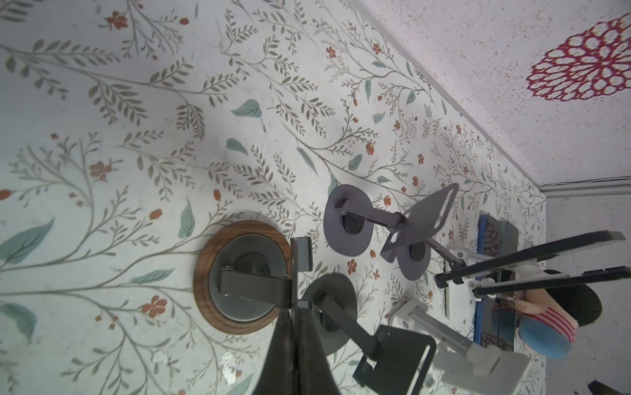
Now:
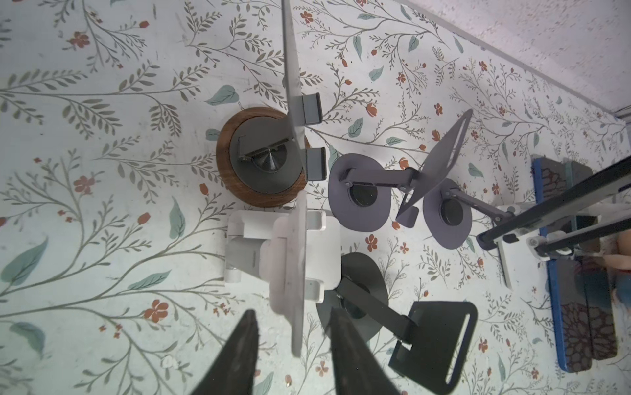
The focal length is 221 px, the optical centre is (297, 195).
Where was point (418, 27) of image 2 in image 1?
[417, 84]
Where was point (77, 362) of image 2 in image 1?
[67, 350]
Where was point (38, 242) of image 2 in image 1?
[43, 222]
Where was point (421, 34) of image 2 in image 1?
[418, 91]
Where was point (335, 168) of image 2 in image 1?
[333, 195]
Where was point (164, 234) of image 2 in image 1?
[173, 233]
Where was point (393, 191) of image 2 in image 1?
[376, 225]
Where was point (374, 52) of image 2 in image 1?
[379, 98]
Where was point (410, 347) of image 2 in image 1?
[375, 363]
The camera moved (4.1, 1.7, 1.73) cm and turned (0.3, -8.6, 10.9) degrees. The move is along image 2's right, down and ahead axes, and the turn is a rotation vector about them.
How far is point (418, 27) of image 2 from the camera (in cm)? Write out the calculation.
In image 1: (417, 84)
Lens distortion: small, but non-square pixels can throw off triangulation
Depth ≈ 32.4 cm
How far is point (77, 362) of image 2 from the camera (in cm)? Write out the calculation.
In image 1: (67, 350)
Lens distortion: small, but non-square pixels can throw off triangulation
Depth ≈ 15.3 cm
